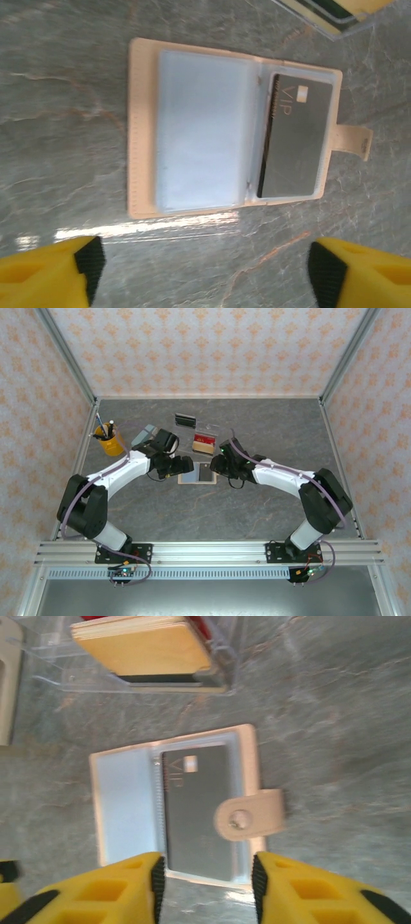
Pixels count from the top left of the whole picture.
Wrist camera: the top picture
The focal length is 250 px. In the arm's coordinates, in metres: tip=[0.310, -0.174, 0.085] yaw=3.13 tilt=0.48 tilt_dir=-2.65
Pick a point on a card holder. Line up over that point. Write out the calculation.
Card holder: at (144, 127)
Spot straight below the gripper: (160, 190)
Gap right in the picture ≈ -0.006 m
Gap up in the picture ≈ 0.038 m
Picture right, in the arm's axes = (cos(yaw), sin(yaw)) = (cos(3.13), sin(3.13)) = (-1.000, 0.012)
Picture up, in the arm's axes = (-sin(yaw), cos(yaw)) = (-0.012, -1.000)
Move = gap right × picture right + gap up × picture up = -0.006 × (-1.000, 0.012) + 0.038 × (-0.012, -1.000) = (0.006, -0.038) m
New position = tip + move = (0.310, -0.174) + (0.006, -0.038) = (0.316, -0.212) m
Distance to move = √(0.006² + (-0.038)²) = 0.038 m
Lined up before moving (within 0.02 m)? 0.038 ≥ 0.02, so no
